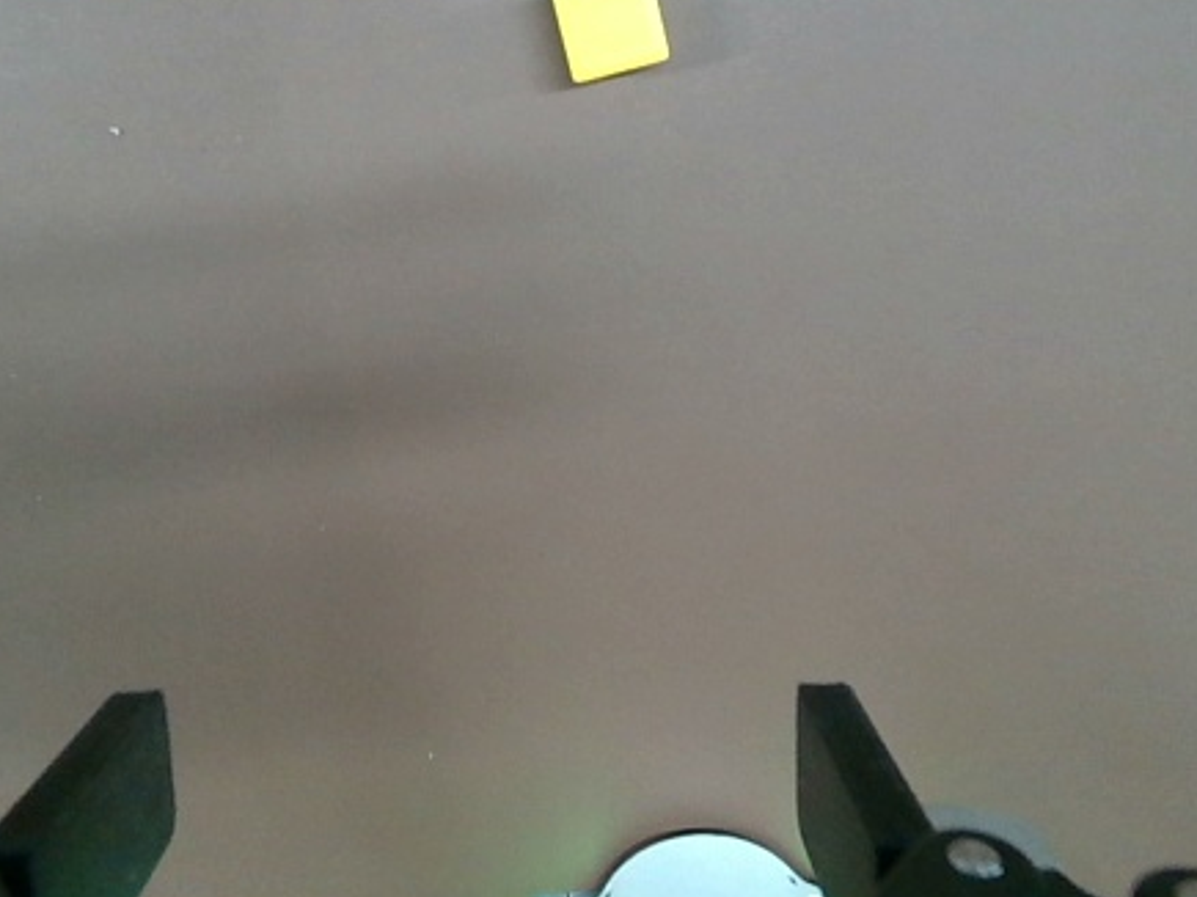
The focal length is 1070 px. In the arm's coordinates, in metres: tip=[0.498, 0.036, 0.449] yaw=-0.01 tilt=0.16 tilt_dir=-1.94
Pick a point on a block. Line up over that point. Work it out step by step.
Block: at (612, 20)
Where the gripper would land: (571, 207)
Gap right in the image ~ 0.022 m
Gap up in the image ~ 0.101 m
Image right, in the arm's axes = (cos(yaw), sin(yaw)) = (cos(-0.01), sin(-0.01)) = (1.000, -0.010)
Image up, in the arm's axes = (-sin(yaw), cos(yaw)) = (0.010, 1.000)
Move = gap right * image right + gap up * image up = 0.022 * (1.000, -0.010) + 0.101 * (0.010, 1.000) = (0.023, 0.101) m
New position = tip + move = (0.498, 0.036) + (0.023, 0.101) = (0.521, 0.137) m
Length of the move = sqrt(0.023**2 + 0.101**2) = 0.104 m
Lined up before moving (within 0.02 m)? 0.104 >= 0.02, so no
